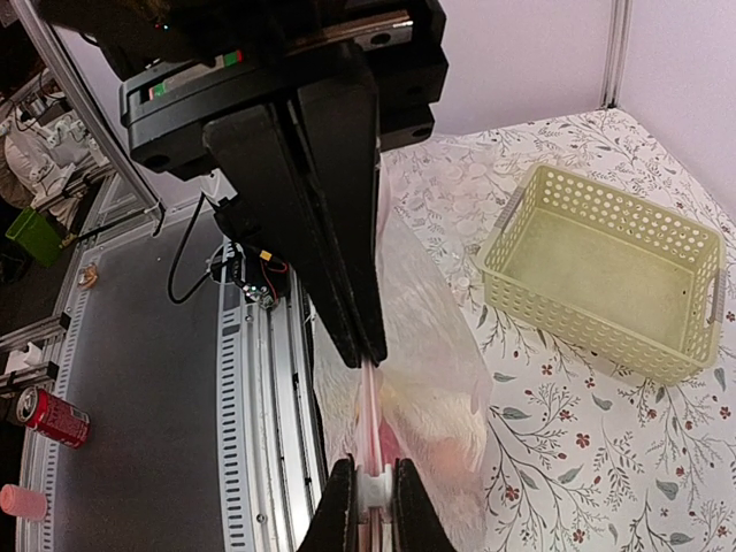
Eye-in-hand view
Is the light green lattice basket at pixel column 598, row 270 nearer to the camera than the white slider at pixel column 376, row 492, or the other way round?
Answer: the white slider
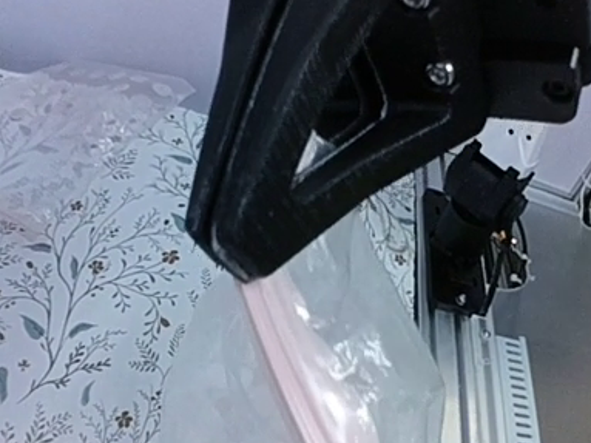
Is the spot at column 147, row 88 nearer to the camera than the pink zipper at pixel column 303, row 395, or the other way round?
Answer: the pink zipper at pixel column 303, row 395
